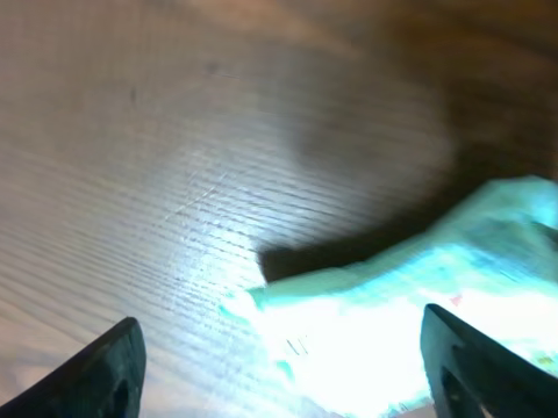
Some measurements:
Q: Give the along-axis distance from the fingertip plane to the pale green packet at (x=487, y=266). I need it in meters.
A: 0.033
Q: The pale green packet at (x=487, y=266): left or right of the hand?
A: right
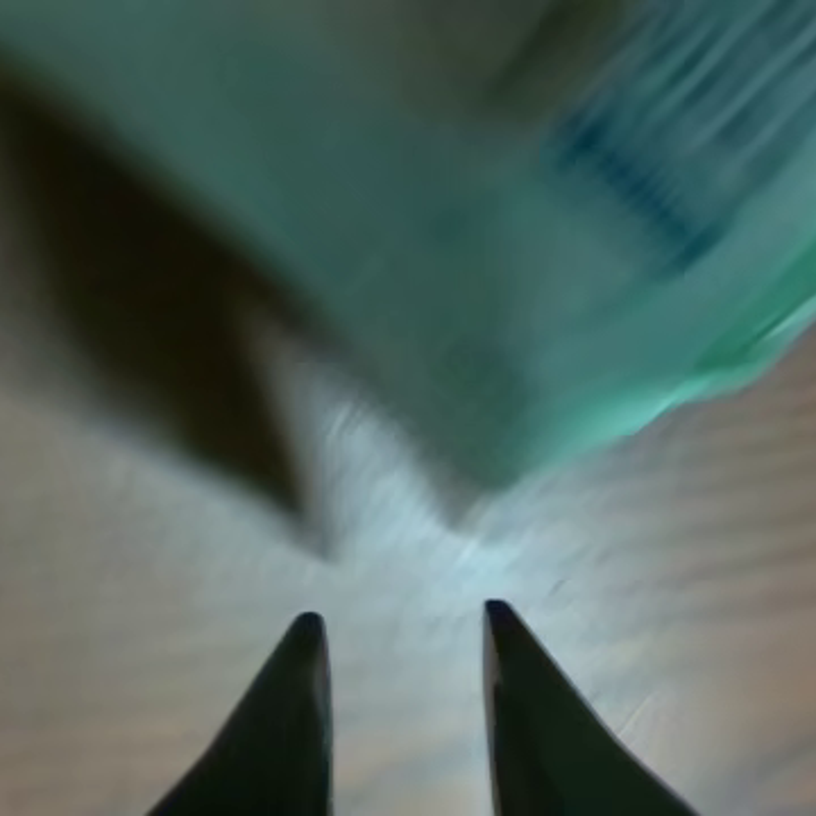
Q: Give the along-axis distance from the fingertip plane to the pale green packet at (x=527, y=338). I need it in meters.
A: 0.013
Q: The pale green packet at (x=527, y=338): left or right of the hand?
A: right
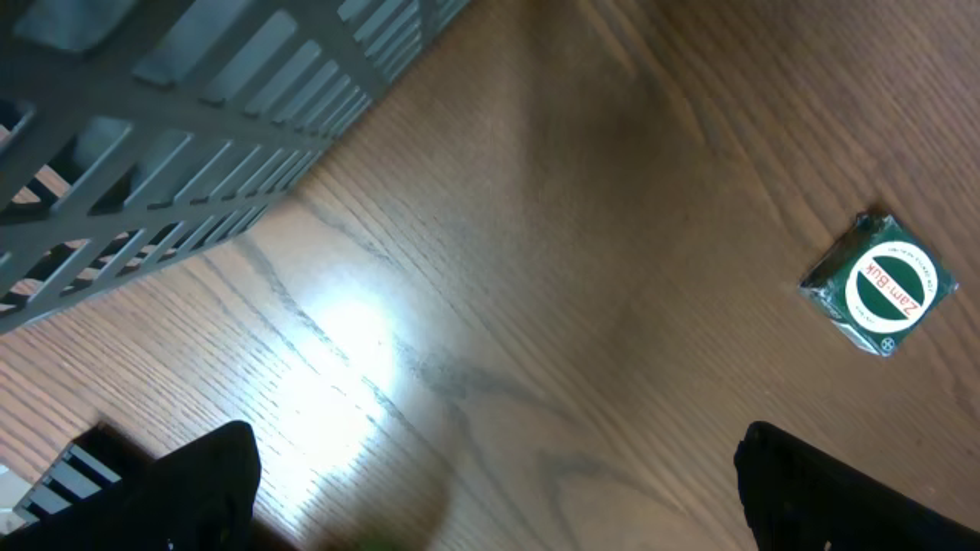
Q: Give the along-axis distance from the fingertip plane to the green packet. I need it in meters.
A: 0.199
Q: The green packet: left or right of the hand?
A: right
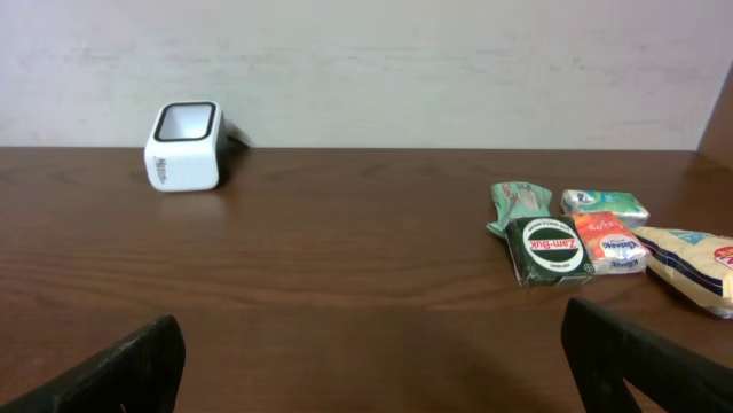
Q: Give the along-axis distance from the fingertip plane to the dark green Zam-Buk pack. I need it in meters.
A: 0.214
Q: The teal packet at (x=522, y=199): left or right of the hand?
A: right
